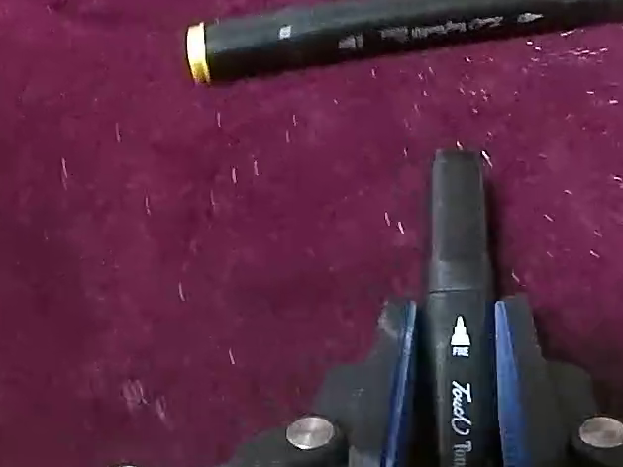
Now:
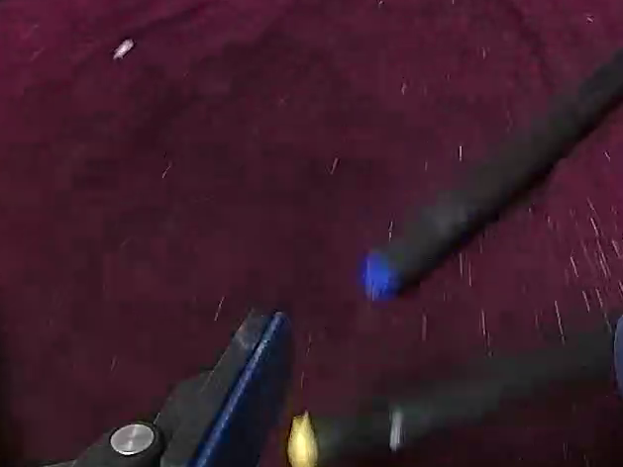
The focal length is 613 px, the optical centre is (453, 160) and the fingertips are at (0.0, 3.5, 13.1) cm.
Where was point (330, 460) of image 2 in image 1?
[219, 54]
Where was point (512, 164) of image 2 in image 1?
out of view
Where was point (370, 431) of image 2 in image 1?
[262, 32]
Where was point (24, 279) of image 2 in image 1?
out of view
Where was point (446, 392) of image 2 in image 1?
[338, 10]
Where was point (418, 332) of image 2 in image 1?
out of view
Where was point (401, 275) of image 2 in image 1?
out of view
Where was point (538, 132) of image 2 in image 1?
out of view
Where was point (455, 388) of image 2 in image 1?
[347, 8]
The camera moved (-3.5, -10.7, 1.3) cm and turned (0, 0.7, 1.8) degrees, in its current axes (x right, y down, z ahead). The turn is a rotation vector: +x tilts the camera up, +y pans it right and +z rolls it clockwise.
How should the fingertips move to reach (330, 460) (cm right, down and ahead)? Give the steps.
Same point in image 1: (219, 54)
Lens distortion: too large to triangulate
Depth ≈ 15.0 cm
Right of the camera ≈ -3.4 cm
Down from the camera ≈ 8.2 cm
Offset = (right, down, depth) − fingertips = (-3.4, 8.2, 15.0) − (0.0, 3.5, 13.1) = (-3.4, 4.7, 1.9) cm
Between the fingers? no
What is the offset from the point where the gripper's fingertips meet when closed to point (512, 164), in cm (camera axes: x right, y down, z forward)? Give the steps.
Same point in image 1: out of view, so can't triangulate
Depth ≈ 21.0 cm
Right of the camera = (x − centre x) × depth ÷ focal length = (512 − 453) × 21.0 ÷ 613 = 2.0 cm
Down from the camera = (y − centre y) × depth ÷ focal length = (164 − 160) × 21.0 ÷ 613 = 0.1 cm
Offset = (right, down, depth) − fingertips = (2.0, 0.1, 21.0) − (0.0, 3.5, 13.1) = (2.0, -3.4, 7.9) cm
Between the fingers? no
